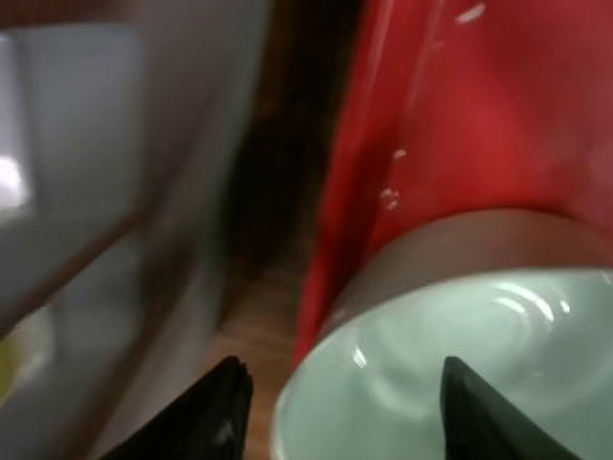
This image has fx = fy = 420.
the light-green bowl @ (549, 371) depth estimate (centimetres):
13.7
camera-to-point at (499, 41) distance (centimetres):
9.3
depth to the point at (239, 410) (centimetres):
9.0
